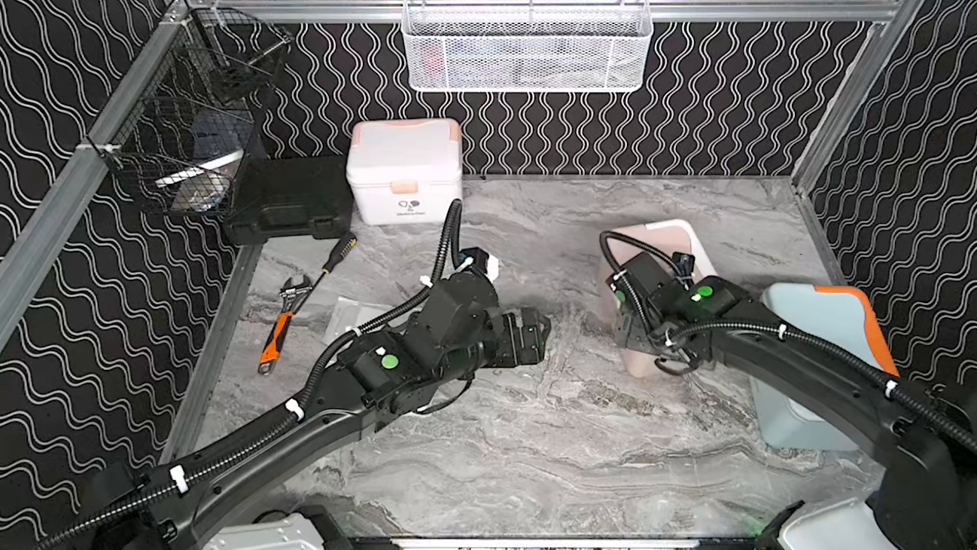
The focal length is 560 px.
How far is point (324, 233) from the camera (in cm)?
110.5
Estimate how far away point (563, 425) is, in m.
0.894
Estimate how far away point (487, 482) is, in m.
0.839
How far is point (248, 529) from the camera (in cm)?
56.9
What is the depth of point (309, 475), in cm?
84.3
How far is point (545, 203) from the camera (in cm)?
120.3
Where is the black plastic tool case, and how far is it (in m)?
(269, 202), 1.106 m
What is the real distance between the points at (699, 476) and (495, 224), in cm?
58.8
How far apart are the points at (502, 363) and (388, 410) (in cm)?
17.6
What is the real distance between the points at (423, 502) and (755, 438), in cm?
51.9
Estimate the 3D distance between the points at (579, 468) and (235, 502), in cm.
54.2
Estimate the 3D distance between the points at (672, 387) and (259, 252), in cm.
81.5
